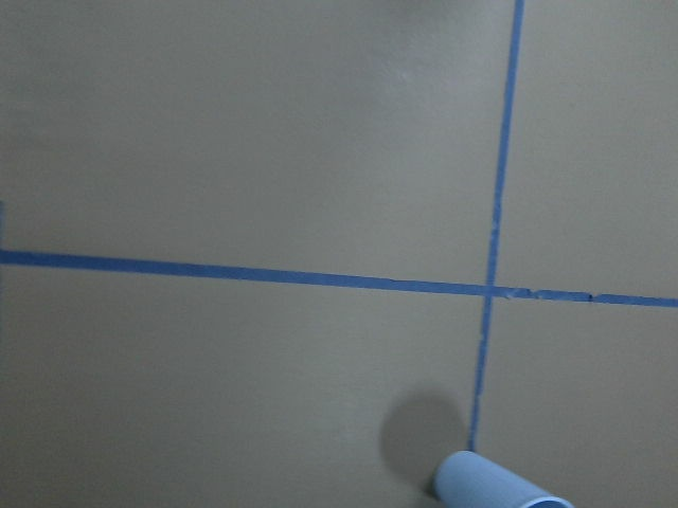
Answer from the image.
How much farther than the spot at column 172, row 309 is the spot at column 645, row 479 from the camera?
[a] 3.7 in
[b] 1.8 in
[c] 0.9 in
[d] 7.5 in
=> [d]
